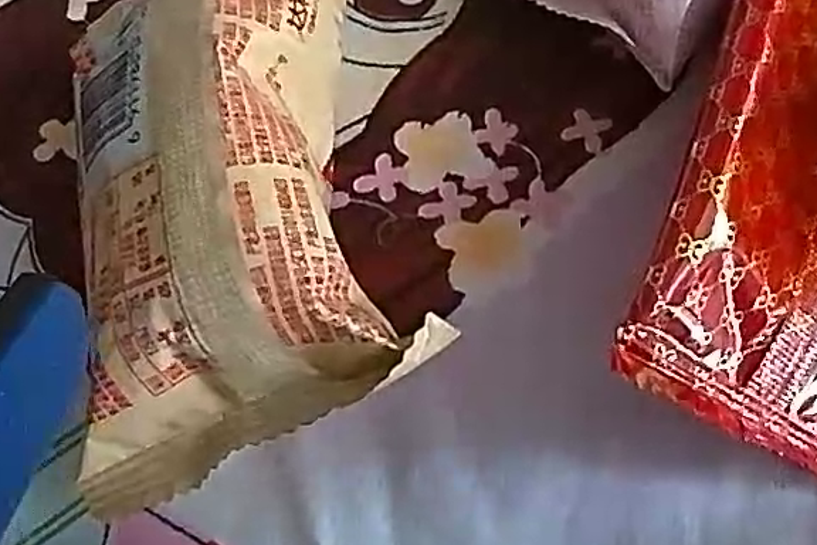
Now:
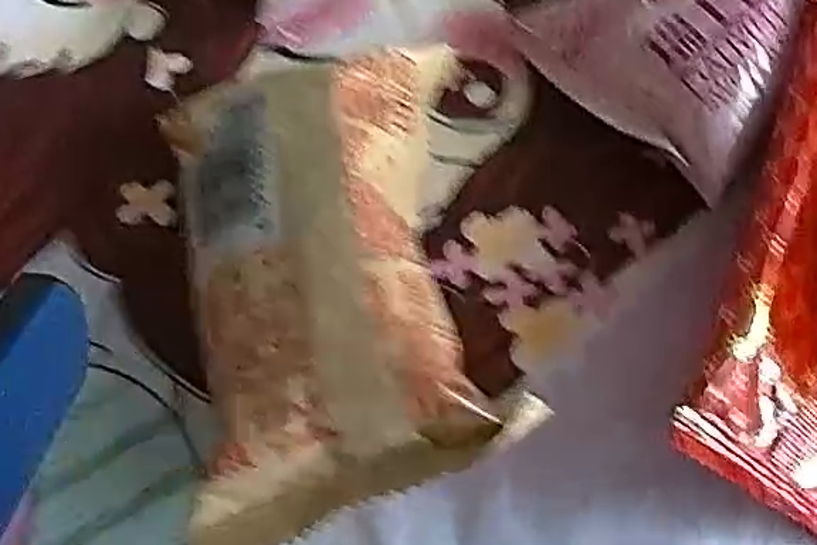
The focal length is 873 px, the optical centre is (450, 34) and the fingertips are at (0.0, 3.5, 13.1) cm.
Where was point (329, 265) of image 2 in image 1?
[193, 174]
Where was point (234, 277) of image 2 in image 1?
[109, 198]
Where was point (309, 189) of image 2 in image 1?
[179, 94]
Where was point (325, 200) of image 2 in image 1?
[193, 104]
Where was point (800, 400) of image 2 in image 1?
[783, 312]
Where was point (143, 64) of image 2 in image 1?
out of view
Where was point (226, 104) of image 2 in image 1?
[118, 21]
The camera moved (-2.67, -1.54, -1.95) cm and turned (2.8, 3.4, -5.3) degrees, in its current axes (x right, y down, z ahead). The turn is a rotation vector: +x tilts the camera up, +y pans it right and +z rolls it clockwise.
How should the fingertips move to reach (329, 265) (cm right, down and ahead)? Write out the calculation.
Match in image 1: (193, 174)
Lens distortion: small
Corrected for the turn = (193, 174) rotated by (-2.8, -3.4, 5.3) degrees = (119, 194)
Shift in x = 119 − 329 = -210 px
Pixels from centre = 119 − 450 = -331 px
Depth = (focal length × move right − pixels from centre × move ahead) / shift = (873 × (-2.67) − (-331) × (-1.95)) / (-210) = (-2330.91 − 645.45) / (-210) = -2976.36 / (-210) = 14.2 cm
Right of the camera = (x − centre x) × depth / focal length = (329 − 450) × 14.2 / 873 = -2.0 cm
Down from the camera = (y − centre y) × depth / focal length = (265 − 34) × 14.2 / 873 = 3.8 cm
Offset = (right, down, depth) − fingertips = (-2.0, 3.8, 14.2) − (0.0, 3.5, 13.1) = (-2.0, 0.3, 1.1) cm
Between the fingers? maybe
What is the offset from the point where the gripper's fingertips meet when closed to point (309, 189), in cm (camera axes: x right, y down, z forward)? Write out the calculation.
Match in image 1: (179, 94)
Lens distortion: small
Corrected for the turn = (179, 94) rotated by (-2.8, -3.4, 5.3) degrees = (113, 110)
Shift in x = 113 − 309 = -196 px
Pixels from centre = 113 − 450 = -337 px
Depth = (focal length × move right − pixels from centre × move ahead) / shift = (873 × (-2.67) − (-337) × (-1.95)) / (-196) = (-2330.91 − 657.15) / (-196) = -2988.06 / (-196) = 15.2 cm
Right of the camera = (x − centre x) × depth / focal length = (309 − 450) × 15.2 / 873 = -2.5 cm
Down from the camera = (y − centre y) × depth / focal length = (189 − 34) × 15.2 / 873 = 2.7 cm
Offset = (right, down, depth) − fingertips = (-2.5, 2.7, 15.2) − (0.0, 3.5, 13.1) = (-2.5, -0.8, 2.1) cm
Between the fingers? no
